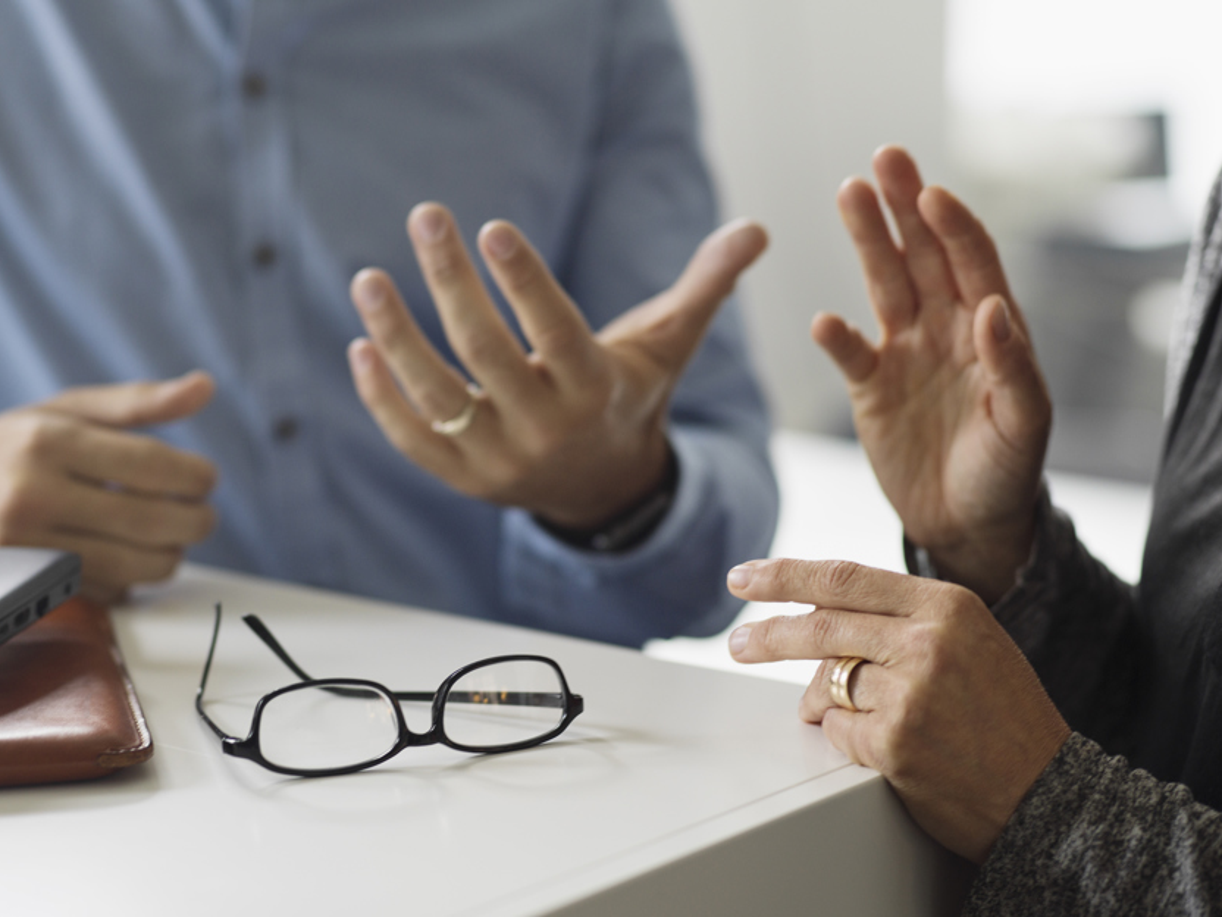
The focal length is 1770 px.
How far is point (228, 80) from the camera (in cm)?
106.2
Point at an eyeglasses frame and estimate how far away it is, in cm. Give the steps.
Location: (382, 691)
Edges: (196, 704), (580, 713)
Span in pixels = sqrt((580 - 196)^2 + (713 - 704)^2) = 384 px
True span ≈ 13.6 cm
Distance from the camera = focal length * true span / span in pixels = 1770 * 13.6 / 384 = 62.7 cm
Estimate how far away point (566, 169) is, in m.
1.151
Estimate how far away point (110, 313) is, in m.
1.072
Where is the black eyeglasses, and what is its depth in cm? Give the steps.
Location: (381, 723)
Edges: (207, 723), (579, 704)
Span in pixels = sqrt((579 - 207)^2 + (723 - 704)^2) = 372 px
True span ≈ 13.9 cm
Distance from the camera = focal length * true span / span in pixels = 1770 * 13.9 / 372 = 66.1 cm
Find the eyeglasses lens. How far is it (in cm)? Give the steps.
Location: (326, 728)
Edges: (260, 734), (397, 723)
Span in pixels = sqrt((397 - 260)^2 + (734 - 723)^2) = 137 px
True span ≈ 5.1 cm
Distance from the camera = focal length * true span / span in pixels = 1770 * 5.1 / 137 = 65.9 cm
